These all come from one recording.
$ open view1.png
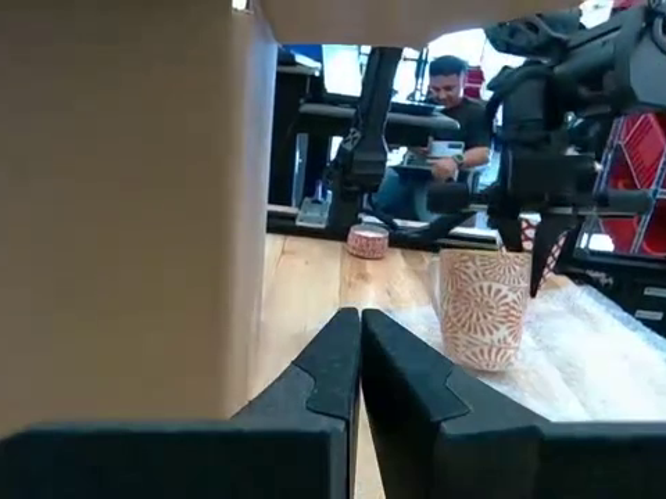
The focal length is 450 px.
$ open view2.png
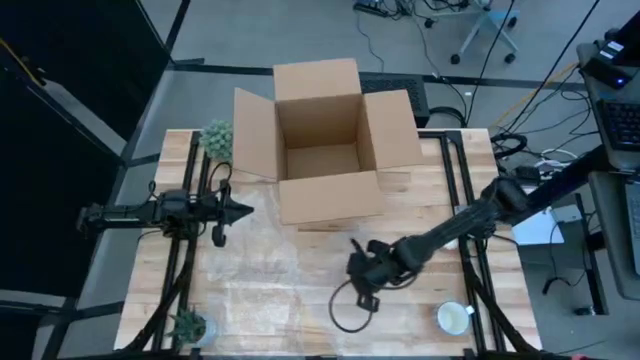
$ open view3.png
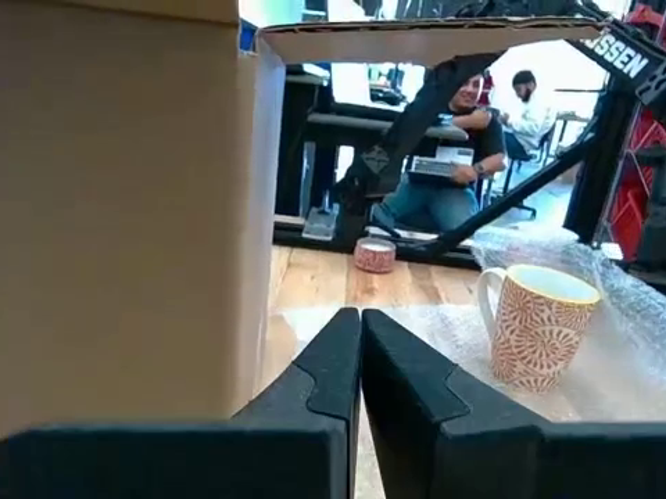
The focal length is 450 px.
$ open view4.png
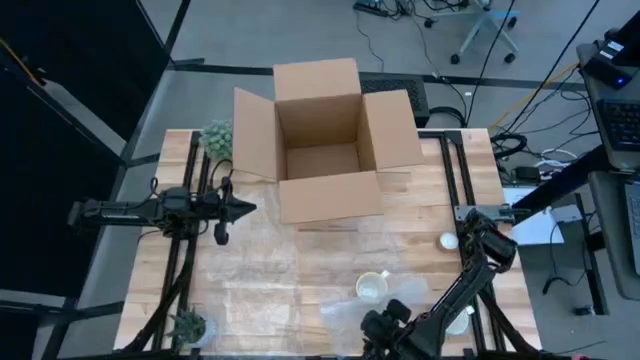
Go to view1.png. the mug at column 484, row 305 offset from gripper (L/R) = Right 13.3 centimeters
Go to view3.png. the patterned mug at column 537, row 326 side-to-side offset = Right 18.2 centimeters
